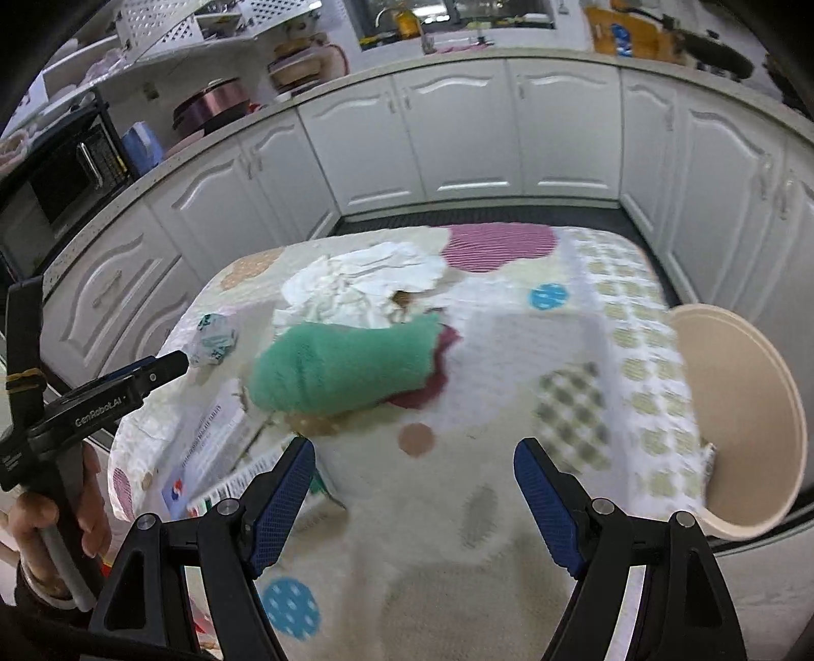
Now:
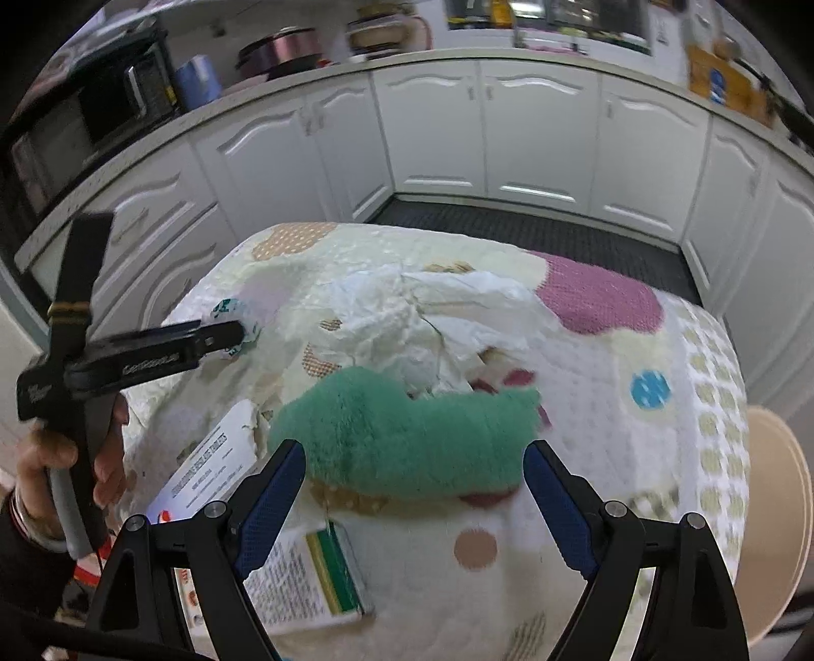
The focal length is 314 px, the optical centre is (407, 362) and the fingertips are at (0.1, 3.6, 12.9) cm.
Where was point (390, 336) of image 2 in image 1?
[327, 303]
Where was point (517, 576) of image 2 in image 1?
[455, 455]
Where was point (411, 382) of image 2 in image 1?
[343, 326]
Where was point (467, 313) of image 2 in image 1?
[380, 275]
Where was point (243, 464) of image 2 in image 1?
[234, 419]
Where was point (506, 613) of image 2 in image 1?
[452, 488]
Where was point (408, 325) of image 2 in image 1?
[338, 293]
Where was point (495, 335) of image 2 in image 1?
[402, 284]
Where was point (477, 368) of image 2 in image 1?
[395, 311]
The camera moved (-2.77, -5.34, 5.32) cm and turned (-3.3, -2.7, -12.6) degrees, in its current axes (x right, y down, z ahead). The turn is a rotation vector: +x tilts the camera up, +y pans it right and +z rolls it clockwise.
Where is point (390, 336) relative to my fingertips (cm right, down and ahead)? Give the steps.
Same point in image 1: (327, 303)
Lens distortion: small
With the camera's turn undone = (327, 303) rotated by (3.3, 2.7, 12.6) degrees = (358, 270)
Shift in y = 270 - 336 = -66 px
Pixels from centre = 270 - 362 = -92 px
Depth = (focal length × move down - pixels from centre × move ahead) / shift = (314 × (-5.34) - (-92) × 5.32) / (-66) = (-1676.76 - (-489.44)) / (-66) = -1187.32 / (-66) = 18.0 cm
Right of the camera = (x - centre x) × depth / focal length = (390 - 407) × 18.0 / 314 = -1.0 cm
Down from the camera = (y - centre y) × depth / focal length = (336 - 362) × 18.0 / 314 = -1.5 cm
From the fingertips = (right, down, depth) - fingertips = (-1.0, -1.5, 18.0) - (0.1, 3.6, 12.9) = (-1.1, -5.1, 5.1) cm
If I closed now, would that point be between the fingertips? no
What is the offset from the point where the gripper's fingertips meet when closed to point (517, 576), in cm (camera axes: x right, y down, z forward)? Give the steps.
Same point in image 1: (455, 455)
Lens distortion: too large to triangulate
Depth by eye ≈ 11.6 cm
Right of the camera ≈ 5.2 cm
Down from the camera ≈ 10.1 cm
From the fingertips = (right, down, depth) - fingertips = (5.2, 10.1, 11.6) - (0.1, 3.6, 12.9) = (5.1, 6.5, -1.3) cm
If I closed now, would that point be between the fingertips? no
